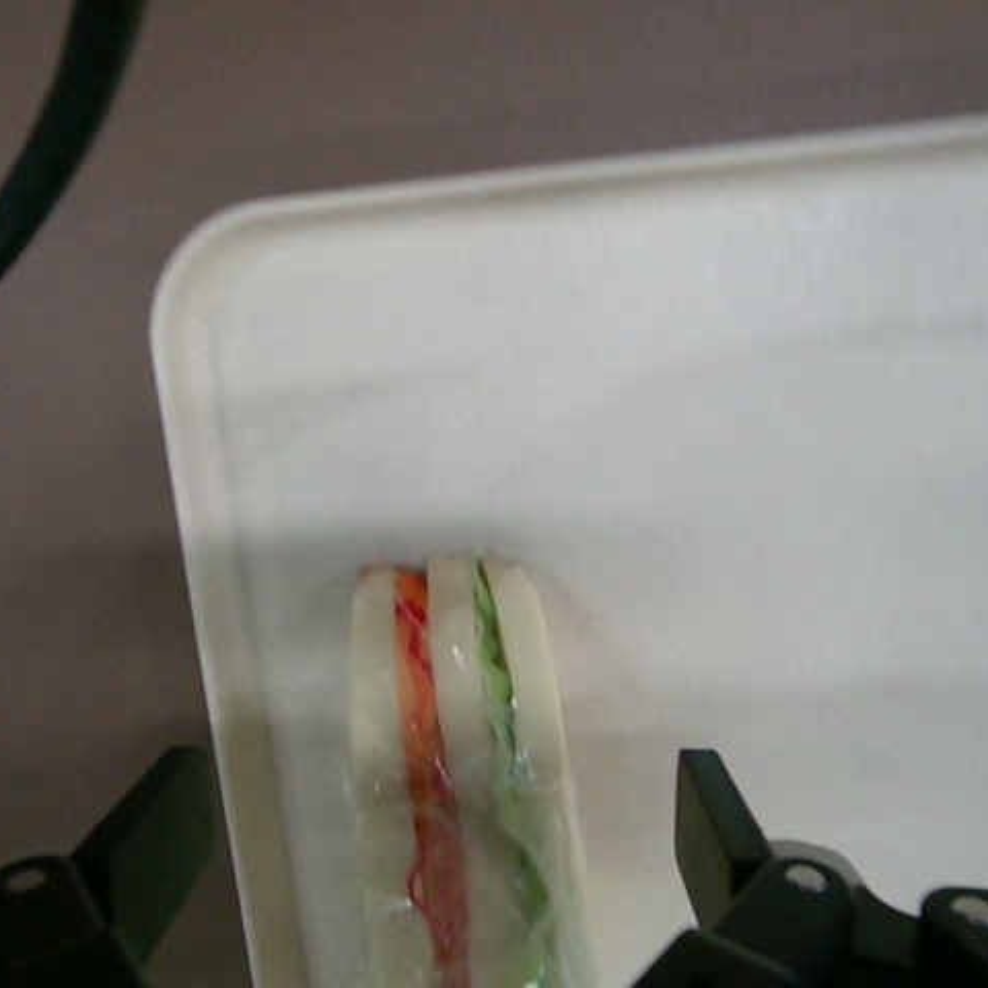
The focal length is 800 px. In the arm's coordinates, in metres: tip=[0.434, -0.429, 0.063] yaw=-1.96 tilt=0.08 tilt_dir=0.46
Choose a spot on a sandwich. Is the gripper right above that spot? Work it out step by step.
Sandwich: at (460, 793)
Where the gripper would land: (461, 722)
Error right in the picture ≈ 0.000 m
Error up in the picture ≈ -0.015 m
Picture right, in the arm's axes = (cos(yaw), sin(yaw)) = (cos(-1.96), sin(-1.96)) = (-0.379, -0.925)
Picture up, in the arm's axes = (-sin(yaw), cos(yaw)) = (0.925, -0.379)
Move = error right × picture right + error up × picture up = 0.000 × (-0.379, -0.925) + (-0.015) × (0.925, -0.379) = (-0.014, 0.006) m
Target = tip + move = (0.434, -0.429) + (-0.014, 0.006) = (0.420, -0.423) m
Distance to move = √((-0.014)² + 0.006²) = 0.015 m
Lined up (within 0.02 m)? 0.015 < 0.02, so yes
